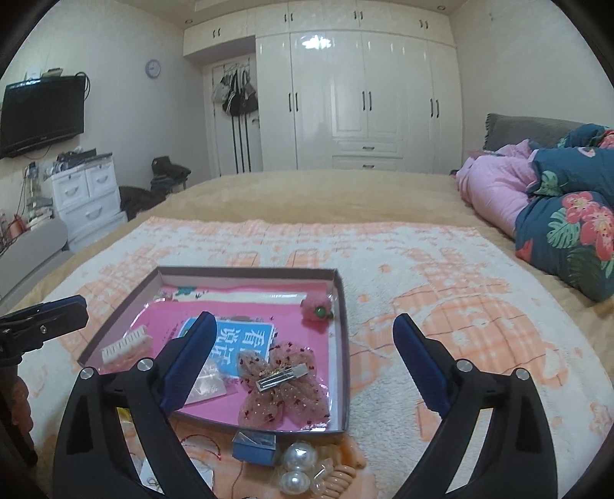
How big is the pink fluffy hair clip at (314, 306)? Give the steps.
Actual span: about 3.7 cm
Edge pixels: (301, 308), (331, 304)
Span in pixels = sqrt((331 - 301)^2 + (308 - 304)^2) = 30 px
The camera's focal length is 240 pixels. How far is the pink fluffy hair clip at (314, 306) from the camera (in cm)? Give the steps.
Distance from the camera = focal length * actual span / span in pixels = 240 * 3.7 / 30 = 29.6 cm
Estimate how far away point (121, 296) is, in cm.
32.4
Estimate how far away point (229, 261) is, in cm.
42.9
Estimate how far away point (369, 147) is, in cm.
232.6
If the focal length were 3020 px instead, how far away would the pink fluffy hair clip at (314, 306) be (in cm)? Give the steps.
Distance from the camera = focal length * actual span / span in pixels = 3020 * 3.7 / 30 = 372.5 cm
